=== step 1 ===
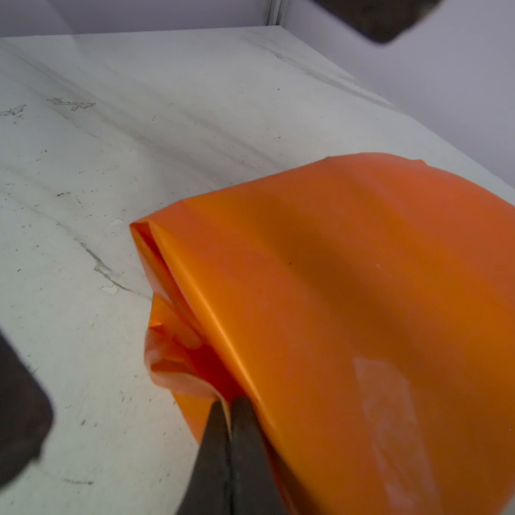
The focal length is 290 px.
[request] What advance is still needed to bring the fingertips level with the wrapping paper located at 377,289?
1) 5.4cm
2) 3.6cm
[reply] 2) 3.6cm
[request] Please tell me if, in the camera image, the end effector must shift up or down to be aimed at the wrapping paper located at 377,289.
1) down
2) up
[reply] 2) up
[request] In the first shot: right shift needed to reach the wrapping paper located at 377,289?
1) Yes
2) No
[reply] 1) Yes
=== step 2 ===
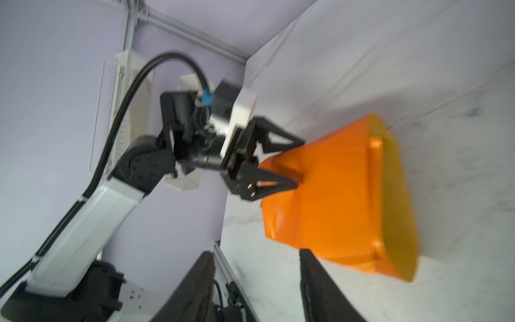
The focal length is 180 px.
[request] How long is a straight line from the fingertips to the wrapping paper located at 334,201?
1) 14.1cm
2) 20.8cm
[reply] 1) 14.1cm
